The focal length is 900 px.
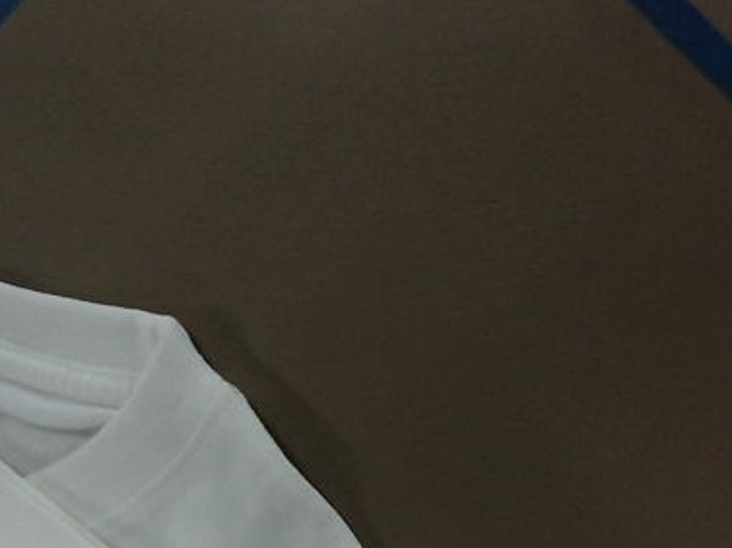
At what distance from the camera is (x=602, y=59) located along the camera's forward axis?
0.23 meters

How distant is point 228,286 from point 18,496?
8.9 cm

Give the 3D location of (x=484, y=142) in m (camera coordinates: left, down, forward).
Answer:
(-0.031, -0.034, 0.233)

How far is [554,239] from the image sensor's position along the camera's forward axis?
0.23 metres

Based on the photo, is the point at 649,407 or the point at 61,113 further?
the point at 61,113

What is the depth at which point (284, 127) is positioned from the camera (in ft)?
0.79

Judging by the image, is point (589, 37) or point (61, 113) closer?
point (589, 37)

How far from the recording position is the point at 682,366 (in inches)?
8.94

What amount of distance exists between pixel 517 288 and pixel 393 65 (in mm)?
67

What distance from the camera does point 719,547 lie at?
0.747 ft

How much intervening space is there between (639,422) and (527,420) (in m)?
0.03

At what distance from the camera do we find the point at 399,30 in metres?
0.23

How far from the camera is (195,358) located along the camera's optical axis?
24.4cm

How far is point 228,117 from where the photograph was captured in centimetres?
24.2

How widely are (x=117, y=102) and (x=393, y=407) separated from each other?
11.3 centimetres

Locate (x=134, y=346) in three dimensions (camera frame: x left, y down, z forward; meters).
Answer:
(0.064, 0.020, 0.246)

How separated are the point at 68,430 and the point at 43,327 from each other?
0.099ft

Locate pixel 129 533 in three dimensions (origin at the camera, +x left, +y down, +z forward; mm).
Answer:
(67, 73, 252)

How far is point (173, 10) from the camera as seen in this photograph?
0.24m

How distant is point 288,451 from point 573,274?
89mm
